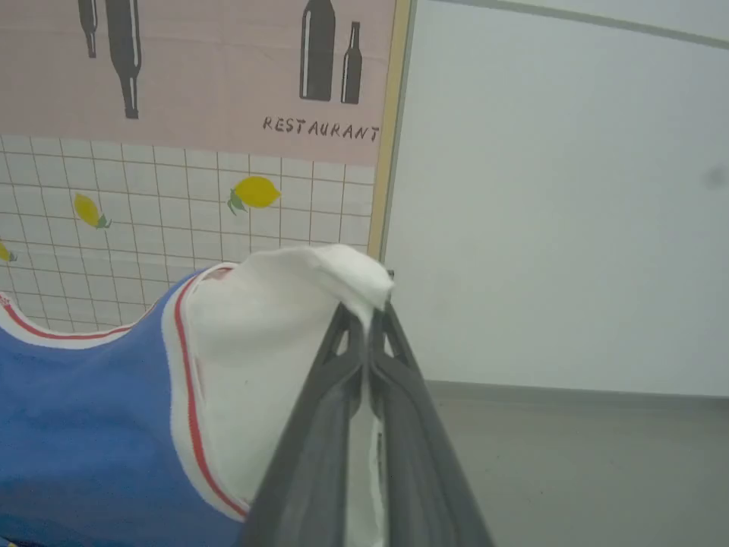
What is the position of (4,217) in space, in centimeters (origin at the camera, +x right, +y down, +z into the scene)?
(-55.8, -8.7, 53.7)

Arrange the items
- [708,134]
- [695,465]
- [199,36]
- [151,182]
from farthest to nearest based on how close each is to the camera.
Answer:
1. [695,465]
2. [708,134]
3. [151,182]
4. [199,36]

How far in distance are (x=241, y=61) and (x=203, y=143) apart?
0.12 metres

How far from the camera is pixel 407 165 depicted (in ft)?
2.19

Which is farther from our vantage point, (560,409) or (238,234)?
(560,409)

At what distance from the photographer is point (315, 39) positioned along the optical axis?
45.8 cm

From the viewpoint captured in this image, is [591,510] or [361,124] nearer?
[361,124]

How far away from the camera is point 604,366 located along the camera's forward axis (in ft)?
2.82

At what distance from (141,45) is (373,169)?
1.108ft

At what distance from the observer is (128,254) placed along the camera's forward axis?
0.57 m

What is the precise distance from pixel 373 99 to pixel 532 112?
31.4 cm

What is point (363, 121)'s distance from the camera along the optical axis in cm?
49.7

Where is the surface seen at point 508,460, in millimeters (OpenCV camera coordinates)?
(285, 372, 744)

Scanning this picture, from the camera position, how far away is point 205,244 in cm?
56.0

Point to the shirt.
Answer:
(17, 394)

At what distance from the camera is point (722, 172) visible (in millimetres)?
684

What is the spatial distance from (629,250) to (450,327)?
1.246ft

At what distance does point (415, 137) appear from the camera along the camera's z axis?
2.124ft
